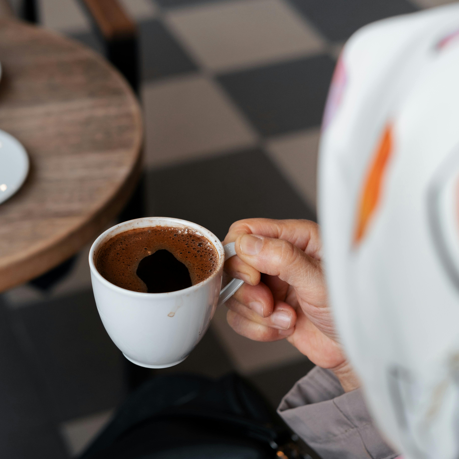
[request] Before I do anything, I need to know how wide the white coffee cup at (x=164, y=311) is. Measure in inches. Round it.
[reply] 3 in
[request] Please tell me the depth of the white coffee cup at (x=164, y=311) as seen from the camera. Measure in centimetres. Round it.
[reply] 63 cm
